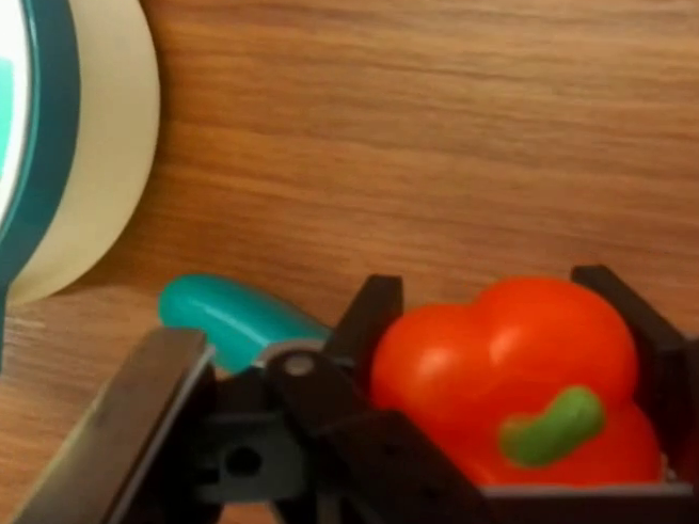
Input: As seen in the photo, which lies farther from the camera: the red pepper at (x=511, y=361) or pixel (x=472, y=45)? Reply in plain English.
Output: Looking at the red pepper at (x=511, y=361) and pixel (x=472, y=45), the one further back is pixel (x=472, y=45).
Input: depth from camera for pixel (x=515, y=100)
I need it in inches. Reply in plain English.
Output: The estimated depth of pixel (x=515, y=100) from the camera is 7.5 in.
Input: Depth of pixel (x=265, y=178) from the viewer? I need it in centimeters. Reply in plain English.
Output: The range from the camera to pixel (x=265, y=178) is 21.8 cm.
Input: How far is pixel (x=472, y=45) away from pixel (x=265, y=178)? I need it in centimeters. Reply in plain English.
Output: From pixel (x=472, y=45) to pixel (x=265, y=178) it is 6.7 cm.
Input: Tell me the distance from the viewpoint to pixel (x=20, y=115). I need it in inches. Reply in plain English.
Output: The estimated depth of pixel (x=20, y=115) from the camera is 6.4 in.
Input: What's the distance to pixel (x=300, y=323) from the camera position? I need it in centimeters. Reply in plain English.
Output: From where the picture was taken, pixel (x=300, y=323) is about 20.5 cm away.
